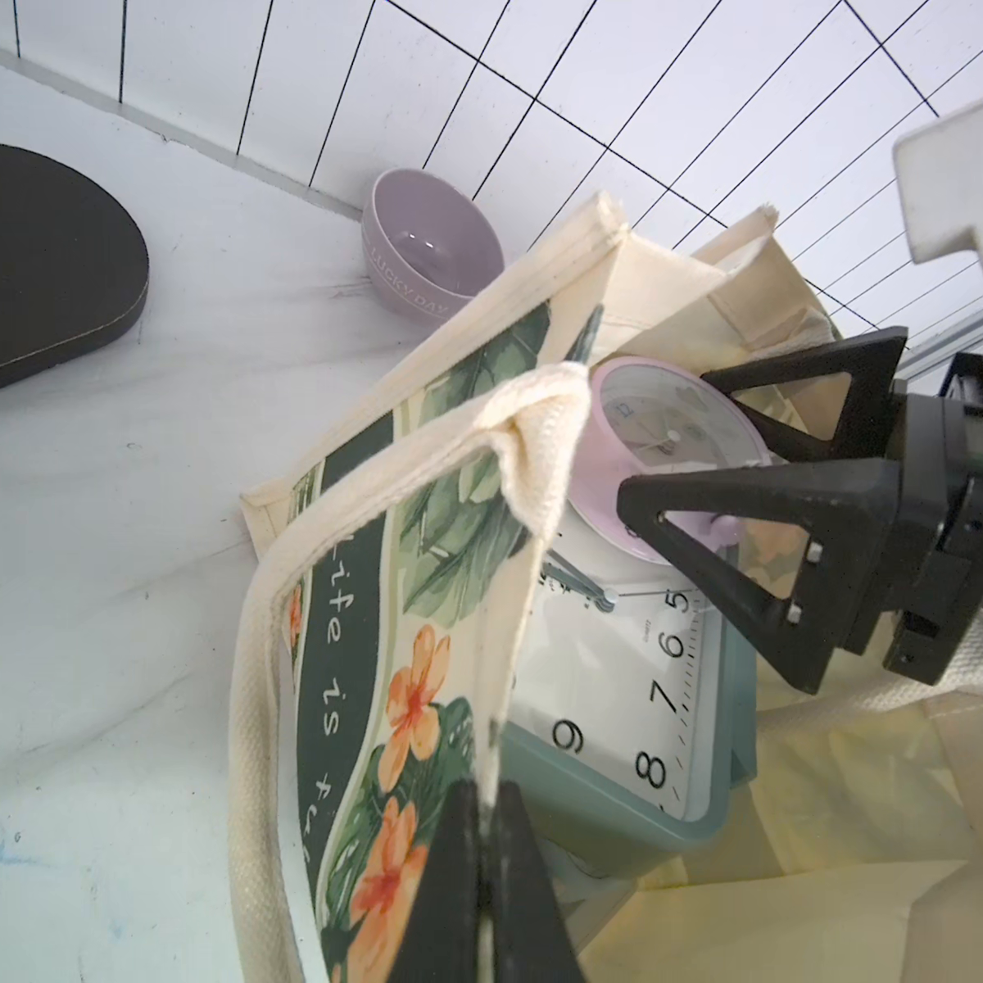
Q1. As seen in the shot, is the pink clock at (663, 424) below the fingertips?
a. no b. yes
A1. a

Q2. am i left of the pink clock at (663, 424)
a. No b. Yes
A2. b

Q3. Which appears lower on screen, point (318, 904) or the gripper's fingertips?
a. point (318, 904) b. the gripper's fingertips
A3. a

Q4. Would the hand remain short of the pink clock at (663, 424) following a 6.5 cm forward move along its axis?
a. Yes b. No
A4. a

